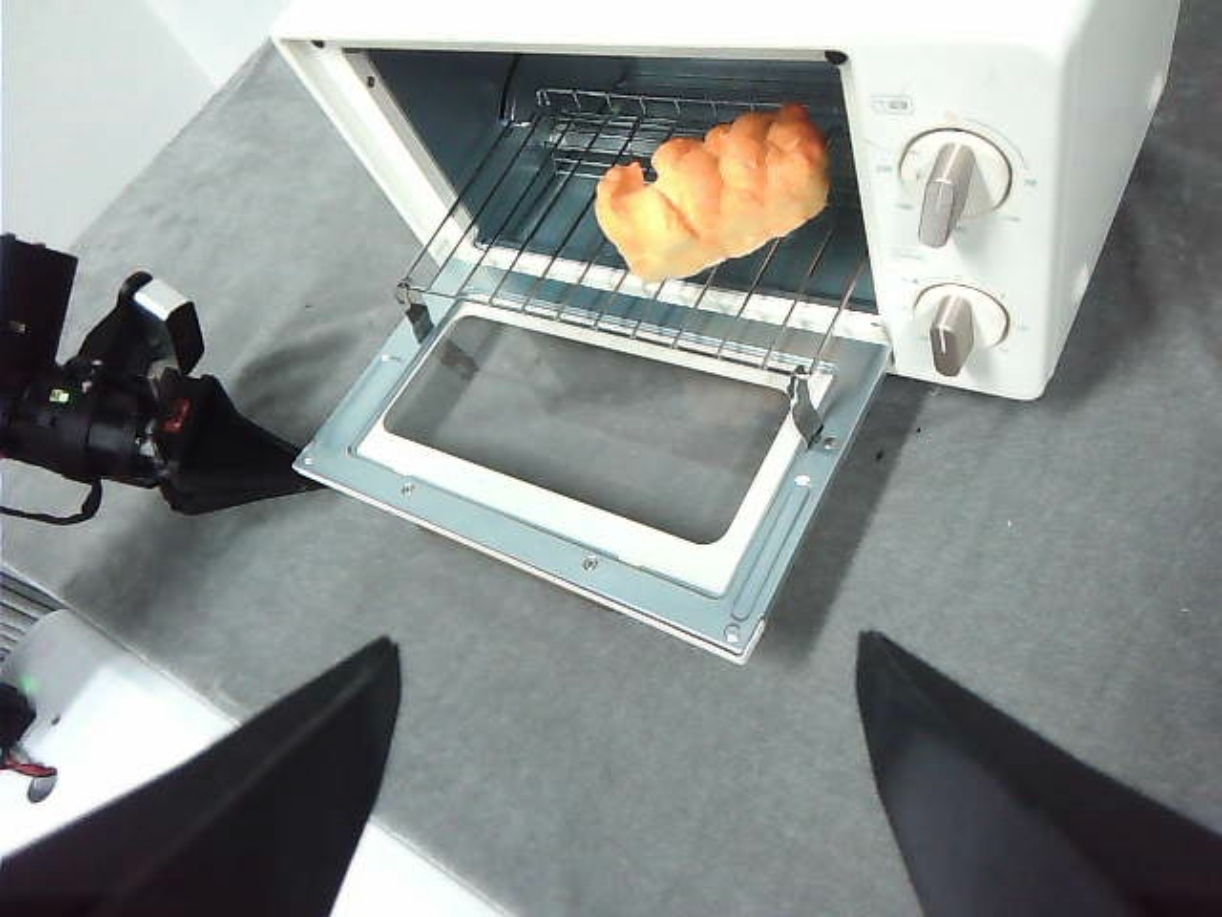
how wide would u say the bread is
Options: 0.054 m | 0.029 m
0.054 m

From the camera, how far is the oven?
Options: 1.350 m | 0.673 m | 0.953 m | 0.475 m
0.475 m

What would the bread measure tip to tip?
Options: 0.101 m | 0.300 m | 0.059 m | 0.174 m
0.101 m

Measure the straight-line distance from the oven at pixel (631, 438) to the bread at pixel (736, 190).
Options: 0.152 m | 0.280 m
0.152 m

